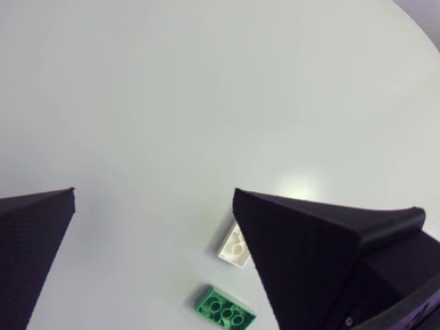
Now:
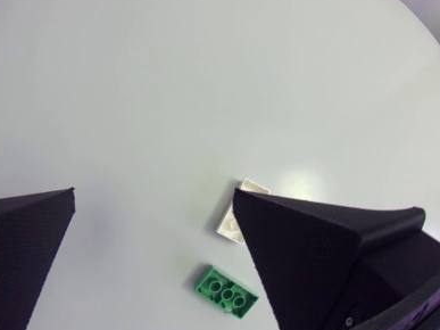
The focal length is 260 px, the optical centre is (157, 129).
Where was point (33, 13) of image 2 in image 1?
[34, 20]
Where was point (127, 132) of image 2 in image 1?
[130, 152]
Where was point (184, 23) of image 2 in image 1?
[190, 37]
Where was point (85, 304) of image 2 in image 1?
[88, 319]
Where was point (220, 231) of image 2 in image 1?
[221, 255]
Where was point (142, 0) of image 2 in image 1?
[146, 11]
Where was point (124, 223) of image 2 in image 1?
[126, 243]
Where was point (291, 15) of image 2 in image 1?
[299, 30]
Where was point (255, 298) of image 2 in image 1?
[253, 317]
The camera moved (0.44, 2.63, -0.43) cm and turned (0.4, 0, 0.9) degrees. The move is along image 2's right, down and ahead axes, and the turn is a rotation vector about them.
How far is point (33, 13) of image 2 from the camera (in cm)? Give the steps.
In image 1: (34, 20)
Lens distortion: too large to triangulate
Estimated depth ≈ 41.0 cm
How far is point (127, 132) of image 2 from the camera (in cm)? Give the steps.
In image 1: (130, 152)
Lens distortion: small
With the camera's turn undone = (130, 152) rotated by (-0.4, 0, -0.9) degrees = (130, 154)
Parallax in y = 154 − 132 = 22 px
Pixels from centre = 154 − 129 = 25 px
Depth = (focal length × move down − pixels from centre × move ahead) ÷ parallax = (260 × 2.63 − 25 × (-0.43)) ÷ 22 = (683.8 − (-10.75)) ÷ 22 = 694.55 ÷ 22 = 31.6 cm
